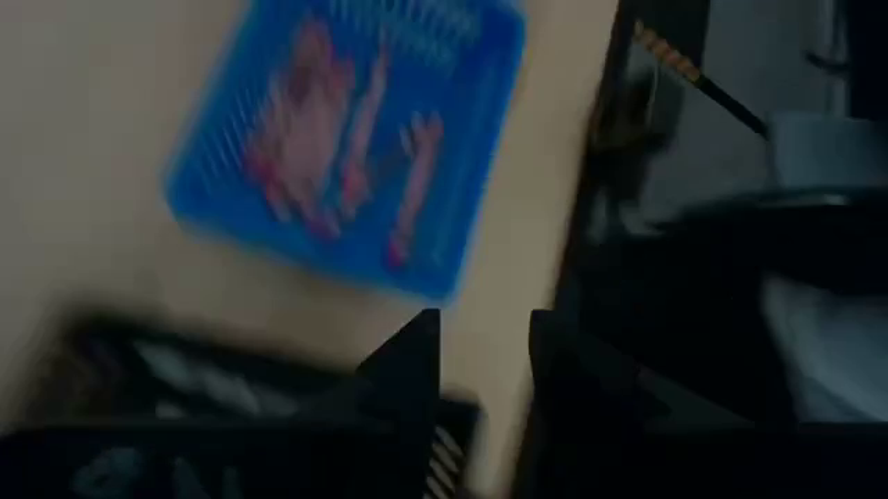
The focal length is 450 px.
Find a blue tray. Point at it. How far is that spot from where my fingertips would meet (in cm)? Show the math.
Where the fingertips would meet: at (488, 332), depth ≈ 11.0 cm
Blue tray: at (454, 39), depth ≈ 24.1 cm
Ahead = object depth − fingertip depth = 24.1 − 11.0 = 13.1 cm
Right of the fingertips ≈ -0.6 cm
Down from the fingertips ≈ -13.4 cm
Total distance = √(ahead² + right² + down²) = √(13.1² + (-0.6)² + (-13.4)²) = 18.7 cm
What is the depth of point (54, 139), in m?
0.184
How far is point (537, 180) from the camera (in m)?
0.285
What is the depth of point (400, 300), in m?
0.239
